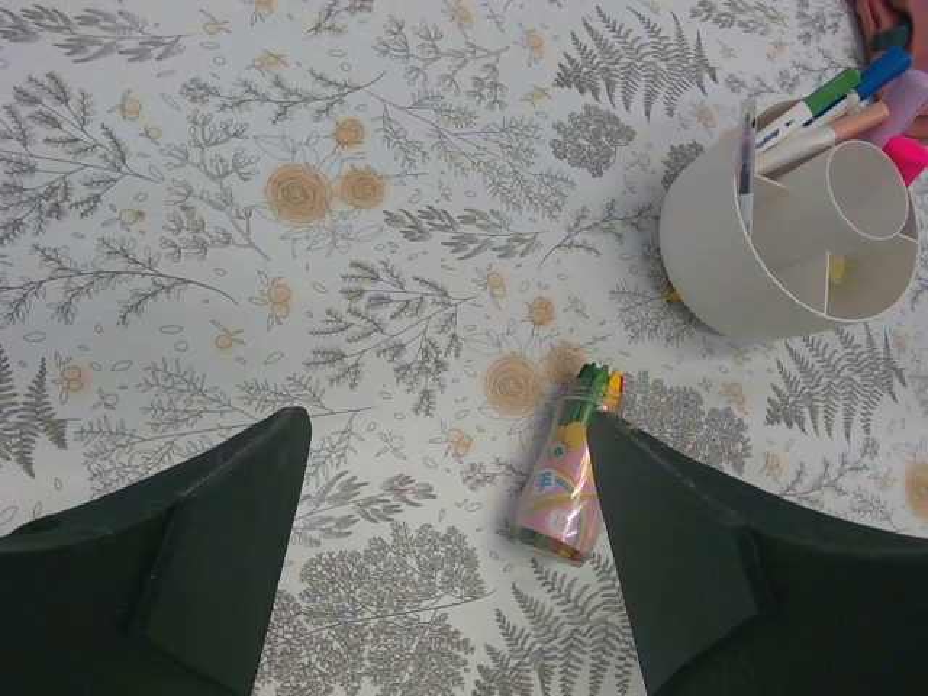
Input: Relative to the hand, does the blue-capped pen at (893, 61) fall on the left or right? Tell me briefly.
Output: With the gripper as reference, the blue-capped pen at (893, 61) sits to the right.
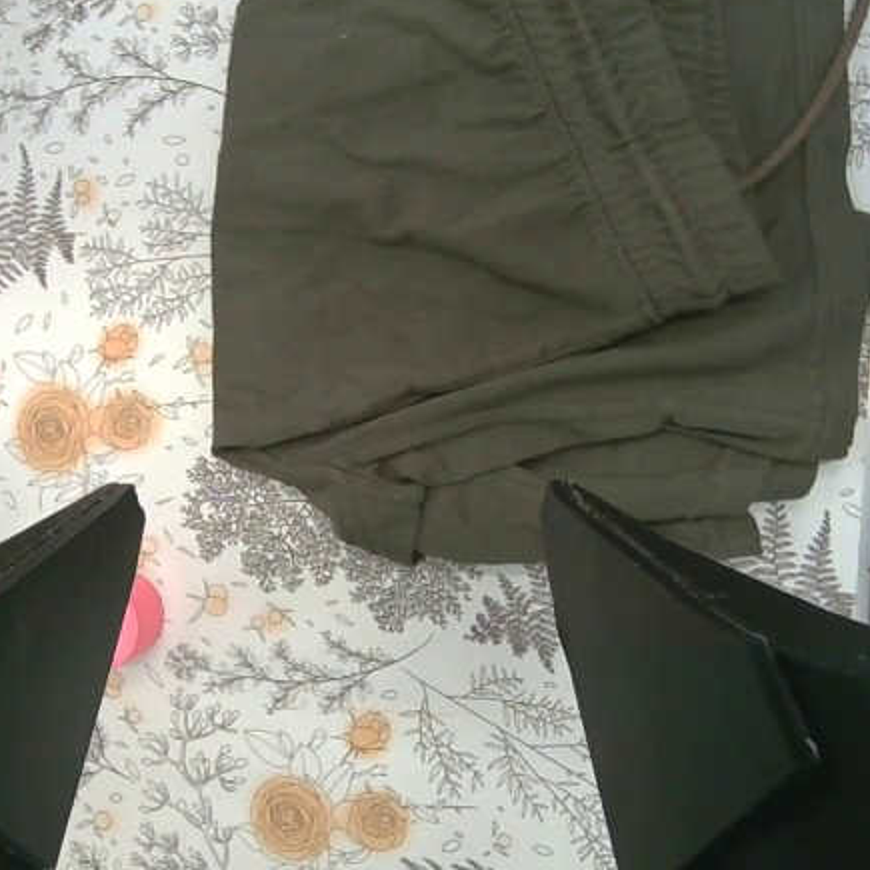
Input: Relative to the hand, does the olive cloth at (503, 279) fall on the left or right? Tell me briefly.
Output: With the gripper as reference, the olive cloth at (503, 279) sits to the right.
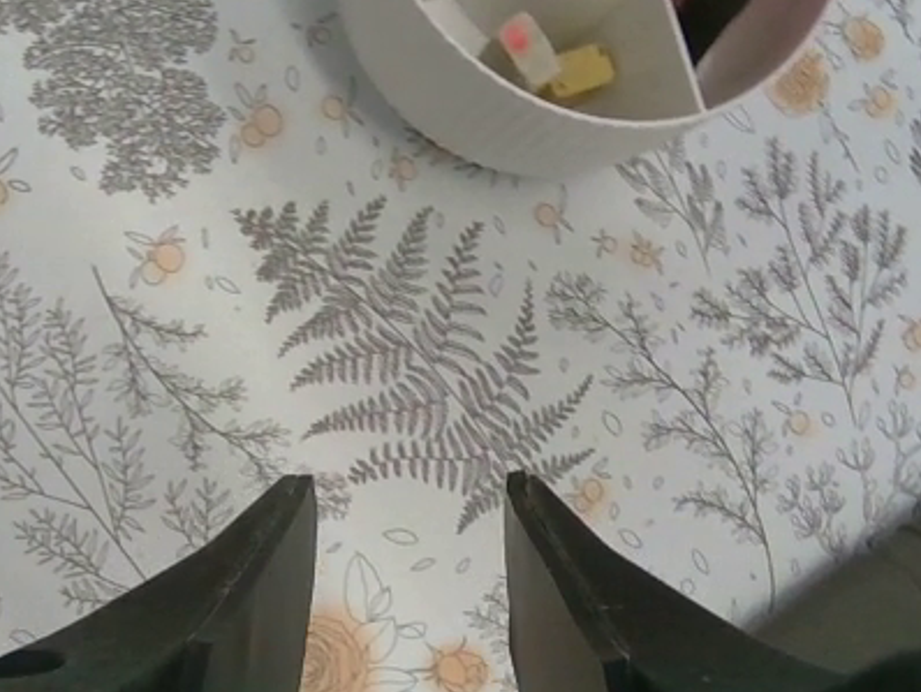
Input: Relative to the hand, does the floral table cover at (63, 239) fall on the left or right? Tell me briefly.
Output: With the gripper as reference, the floral table cover at (63, 239) sits to the left.
